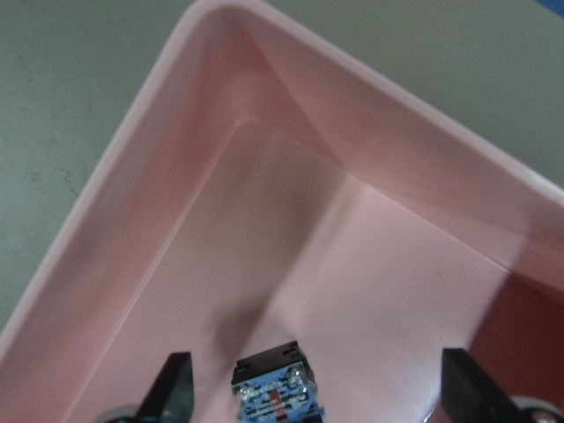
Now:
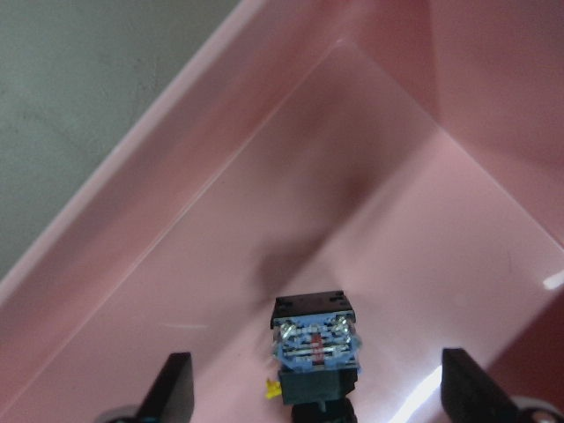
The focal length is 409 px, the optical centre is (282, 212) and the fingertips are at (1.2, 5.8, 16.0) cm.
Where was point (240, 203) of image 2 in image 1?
[185, 279]
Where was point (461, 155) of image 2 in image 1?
[376, 195]
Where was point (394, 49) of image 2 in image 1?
[285, 120]
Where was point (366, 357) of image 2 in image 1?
[331, 398]
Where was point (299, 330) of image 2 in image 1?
[257, 391]
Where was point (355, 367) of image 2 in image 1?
[317, 414]
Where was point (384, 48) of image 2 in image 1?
[278, 119]
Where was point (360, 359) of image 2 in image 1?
[324, 402]
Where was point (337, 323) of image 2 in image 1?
[290, 376]
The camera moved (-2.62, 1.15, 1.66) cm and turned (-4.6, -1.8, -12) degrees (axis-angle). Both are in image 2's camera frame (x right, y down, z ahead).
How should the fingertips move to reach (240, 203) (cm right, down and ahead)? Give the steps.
In image 1: (185, 279)
Lens distortion: small
With the camera's turn undone = (185, 279) rotated by (4.6, 1.8, 12) degrees = (191, 226)
Disparity in x = 191 - 240 = -49 px
Pixels from centre = 191 - 282 = -91 px
Depth = (focal length * move right - pixels from centre * move ahead) / disparity = (409 * (-2.62) - (-91) * 1.66) / (-49) = (-1071.58 - (-151.06)) / (-49) = -920.52 / (-49) = 18.8 cm
Right of the camera = (x - centre x) * depth / focal length = (240 - 282) * 18.8 / 409 = -1.9 cm
Down from the camera = (y - centre y) * depth / focal length = (203 - 212) * 18.8 / 409 = -0.4 cm
From the fingertips = (right, down, depth) - fingertips = (-1.9, -0.4, 18.8) - (1.2, 5.8, 16.0) = (-3.1, -6.2, 2.8) cm
If I closed now, would that point be between the fingertips? no
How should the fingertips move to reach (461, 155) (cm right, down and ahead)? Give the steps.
In image 1: (376, 195)
Lens distortion: small
With the camera's turn undone = (376, 195) rotated by (4.6, 1.8, 12) degrees = (395, 183)
Disparity in x = 395 - 461 = -66 px
Pixels from centre = 395 - 282 = 113 px
Depth = (focal length * move right - pixels from centre * move ahead) / disparity = (409 * (-2.62) - 113 * 1.66) / (-66) = (-1071.58 - 187.58) / (-66) = -1259.16 / (-66) = 19.1 cm
Right of the camera = (x - centre x) * depth / focal length = (461 - 282) * 19.1 / 409 = 8.4 cm
Down from the camera = (y - centre y) * depth / focal length = (155 - 212) * 19.1 / 409 = -2.7 cm
From the fingertips = (right, down, depth) - fingertips = (8.4, -2.7, 19.1) - (1.2, 5.8, 16.0) = (7.2, -8.5, 3.1) cm
If I closed now, would that point be between the fingertips? no
